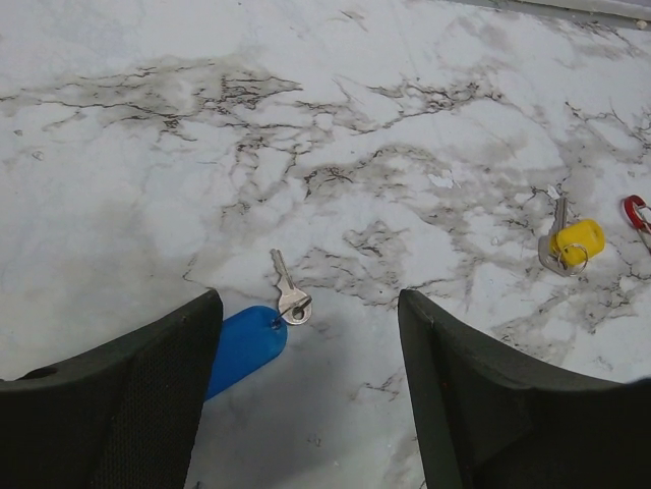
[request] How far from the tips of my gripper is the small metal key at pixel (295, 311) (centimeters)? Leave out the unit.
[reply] 1.8
